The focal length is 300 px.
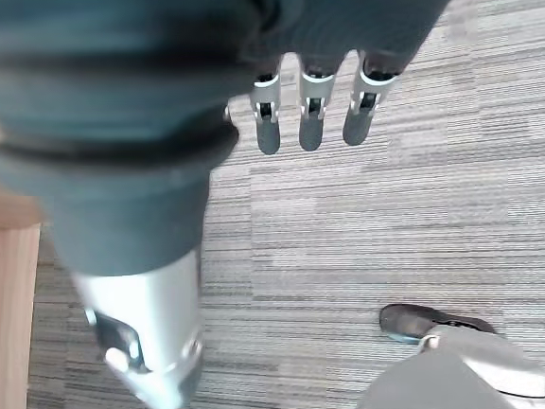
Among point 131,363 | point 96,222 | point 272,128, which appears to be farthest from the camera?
point 272,128

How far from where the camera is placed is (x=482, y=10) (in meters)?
0.641

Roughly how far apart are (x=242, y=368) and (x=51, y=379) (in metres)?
0.468

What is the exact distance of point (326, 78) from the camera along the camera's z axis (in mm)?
135

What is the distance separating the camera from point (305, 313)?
1.895ft

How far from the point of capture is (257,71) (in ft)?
0.256

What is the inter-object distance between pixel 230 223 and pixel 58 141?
1.941ft

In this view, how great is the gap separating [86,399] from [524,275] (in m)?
0.905

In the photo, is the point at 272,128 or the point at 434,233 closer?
the point at 272,128

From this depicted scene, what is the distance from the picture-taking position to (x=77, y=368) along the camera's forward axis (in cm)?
63.2

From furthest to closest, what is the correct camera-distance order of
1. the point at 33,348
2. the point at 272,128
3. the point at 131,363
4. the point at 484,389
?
the point at 33,348, the point at 484,389, the point at 272,128, the point at 131,363

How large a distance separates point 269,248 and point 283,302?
11.2 centimetres

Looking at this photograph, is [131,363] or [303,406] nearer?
[131,363]

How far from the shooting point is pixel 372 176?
2.007 feet

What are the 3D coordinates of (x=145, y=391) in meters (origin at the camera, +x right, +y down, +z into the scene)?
(-0.045, 0.067, 0.100)

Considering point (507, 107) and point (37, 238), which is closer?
point (507, 107)

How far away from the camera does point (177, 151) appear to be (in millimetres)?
63

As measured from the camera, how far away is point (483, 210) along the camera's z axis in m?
0.567

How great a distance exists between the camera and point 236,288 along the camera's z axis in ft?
2.001

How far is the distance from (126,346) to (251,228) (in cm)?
54.4

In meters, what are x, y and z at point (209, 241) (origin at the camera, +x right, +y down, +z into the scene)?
(-0.138, 0.082, 0.639)

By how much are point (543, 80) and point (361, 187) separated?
1.225 ft

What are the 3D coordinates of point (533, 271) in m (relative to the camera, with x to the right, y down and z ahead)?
(0.442, 0.115, 0.532)
